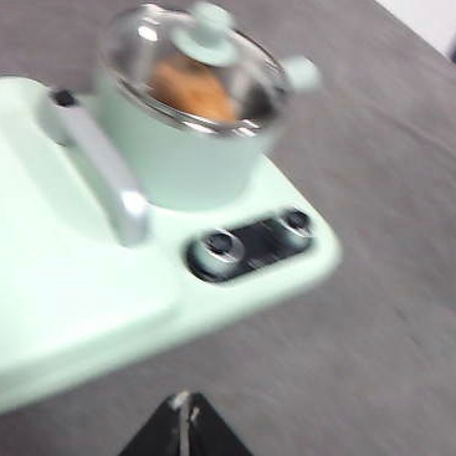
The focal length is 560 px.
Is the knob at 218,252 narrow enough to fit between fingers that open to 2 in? yes
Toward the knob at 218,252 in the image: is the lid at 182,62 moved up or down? down
